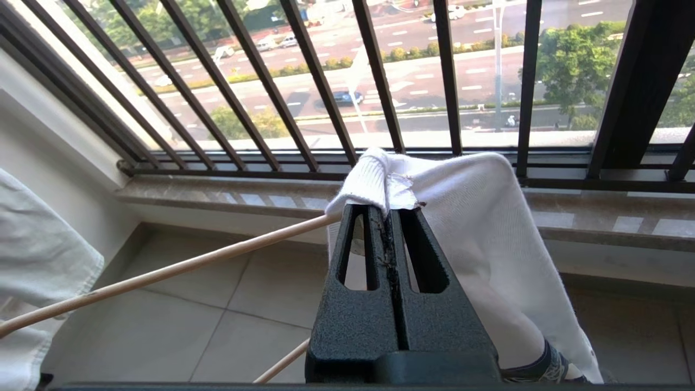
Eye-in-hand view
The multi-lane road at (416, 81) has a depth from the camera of 71.8 centimeters.
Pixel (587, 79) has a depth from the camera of 60.9 centimeters.
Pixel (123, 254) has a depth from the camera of 136.0 centimeters.
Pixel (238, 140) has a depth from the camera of 102.3 centimeters.
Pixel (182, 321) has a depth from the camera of 116.0 centimeters.
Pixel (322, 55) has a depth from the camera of 73.2 centimeters.
